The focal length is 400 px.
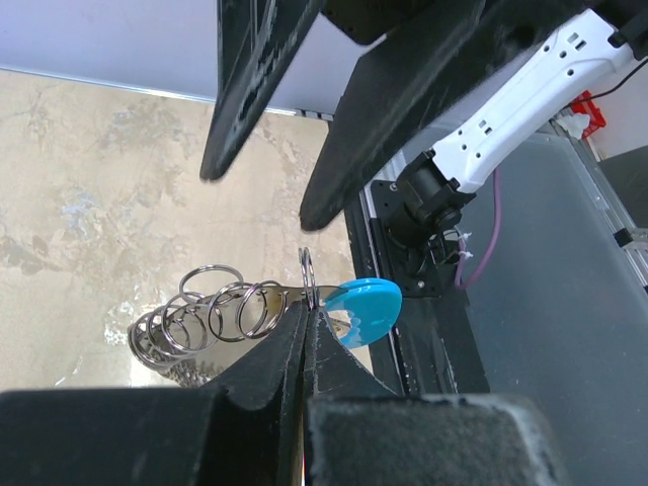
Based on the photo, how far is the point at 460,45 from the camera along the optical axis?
10.1 centimetres

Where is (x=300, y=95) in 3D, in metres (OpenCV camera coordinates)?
(-0.054, -0.266, 0.695)

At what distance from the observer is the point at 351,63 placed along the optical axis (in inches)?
25.95

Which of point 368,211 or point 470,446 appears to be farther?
point 368,211

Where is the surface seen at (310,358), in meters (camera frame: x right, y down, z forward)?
(-0.005, 0.026, 0.092)

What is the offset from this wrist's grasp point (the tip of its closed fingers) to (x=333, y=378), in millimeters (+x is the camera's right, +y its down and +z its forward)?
(9, 2, -68)

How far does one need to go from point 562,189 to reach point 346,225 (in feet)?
1.62

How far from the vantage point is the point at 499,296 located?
0.58 m

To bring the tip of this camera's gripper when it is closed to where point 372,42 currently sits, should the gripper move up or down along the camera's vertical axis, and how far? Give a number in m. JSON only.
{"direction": "up", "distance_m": 0.102}

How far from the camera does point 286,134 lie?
0.64m

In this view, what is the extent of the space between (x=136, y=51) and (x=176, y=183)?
241mm

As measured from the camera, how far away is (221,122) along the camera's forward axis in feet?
0.36

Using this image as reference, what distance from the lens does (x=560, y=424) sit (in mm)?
499

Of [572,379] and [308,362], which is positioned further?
[572,379]

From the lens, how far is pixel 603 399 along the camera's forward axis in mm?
542

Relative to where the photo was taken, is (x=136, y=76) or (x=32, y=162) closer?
(x=32, y=162)

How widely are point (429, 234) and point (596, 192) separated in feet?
1.68

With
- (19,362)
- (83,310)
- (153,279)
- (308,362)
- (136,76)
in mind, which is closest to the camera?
(308,362)

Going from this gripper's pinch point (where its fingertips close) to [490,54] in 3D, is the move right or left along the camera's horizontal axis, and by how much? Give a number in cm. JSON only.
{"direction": "right", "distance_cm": 5.1}

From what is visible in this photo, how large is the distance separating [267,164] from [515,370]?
0.45 m

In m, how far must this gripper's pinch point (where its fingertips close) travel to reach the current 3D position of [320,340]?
0.05

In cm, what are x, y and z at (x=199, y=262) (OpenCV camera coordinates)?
(-15.8, 2.0, 47.6)

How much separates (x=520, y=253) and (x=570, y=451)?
29.2 cm

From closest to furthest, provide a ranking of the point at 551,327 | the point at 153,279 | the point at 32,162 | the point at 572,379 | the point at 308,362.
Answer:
the point at 308,362 < the point at 153,279 < the point at 32,162 < the point at 572,379 < the point at 551,327

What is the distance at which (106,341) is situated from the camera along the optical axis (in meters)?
0.40

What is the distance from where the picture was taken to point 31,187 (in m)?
0.46

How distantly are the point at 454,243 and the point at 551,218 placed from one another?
0.25 metres
